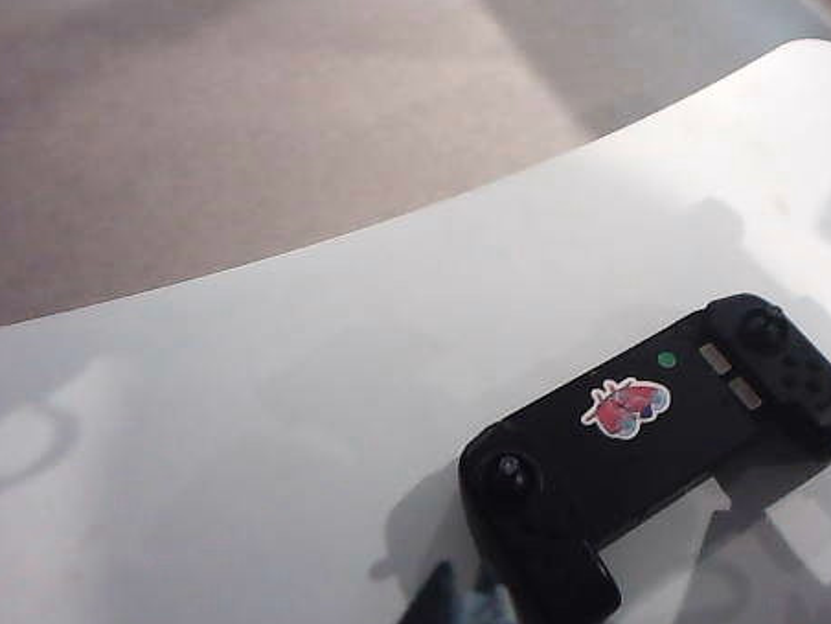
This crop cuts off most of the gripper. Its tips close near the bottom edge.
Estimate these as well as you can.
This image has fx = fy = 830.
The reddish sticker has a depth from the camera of 0.456 meters.
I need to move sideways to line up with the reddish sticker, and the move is 0.057 meters right.
